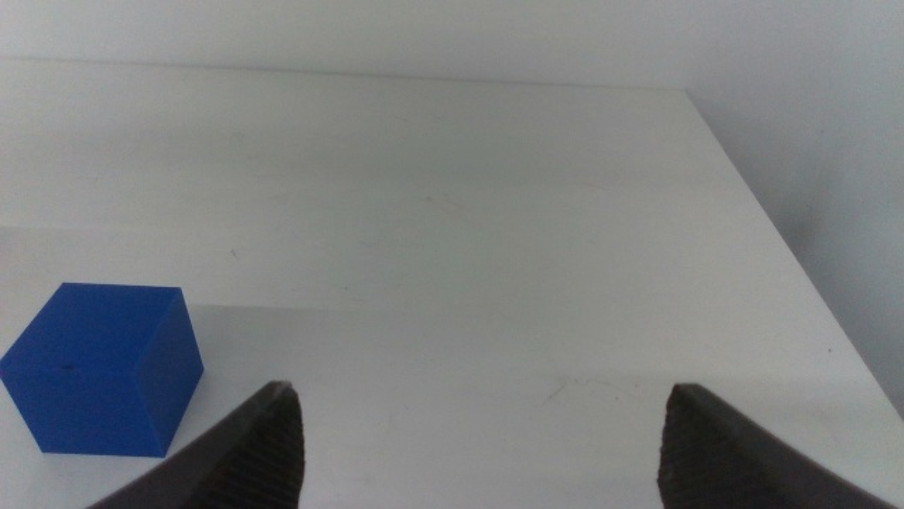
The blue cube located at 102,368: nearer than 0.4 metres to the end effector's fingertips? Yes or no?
yes
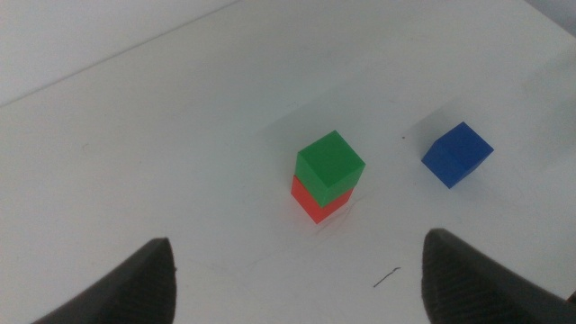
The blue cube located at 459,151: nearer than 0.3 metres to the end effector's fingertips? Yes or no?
no
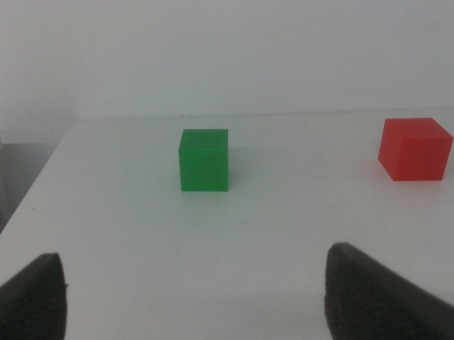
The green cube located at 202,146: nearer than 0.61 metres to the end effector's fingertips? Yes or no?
yes
